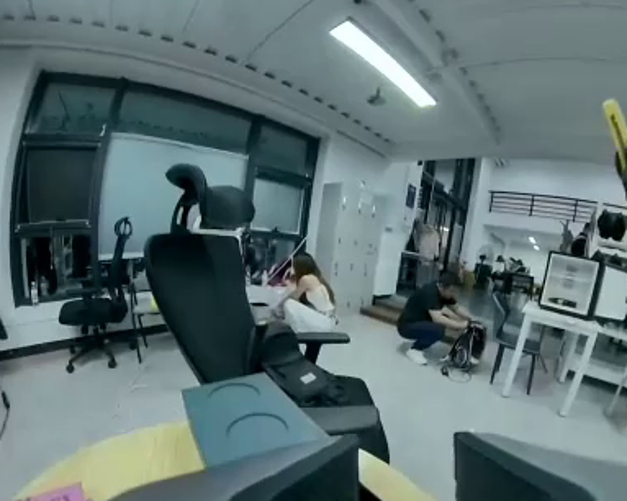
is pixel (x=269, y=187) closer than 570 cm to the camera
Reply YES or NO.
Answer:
YES.
